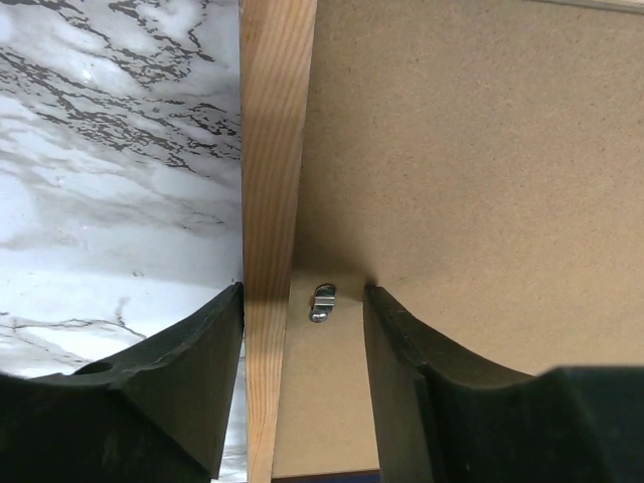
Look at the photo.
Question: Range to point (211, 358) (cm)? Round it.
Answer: 10 cm.

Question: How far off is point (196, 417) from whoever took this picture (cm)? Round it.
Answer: 9 cm.

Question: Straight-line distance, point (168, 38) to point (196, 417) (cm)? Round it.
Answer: 9 cm.

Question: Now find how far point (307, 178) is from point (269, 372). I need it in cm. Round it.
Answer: 9 cm.

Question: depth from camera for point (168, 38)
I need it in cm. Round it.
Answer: 9 cm.

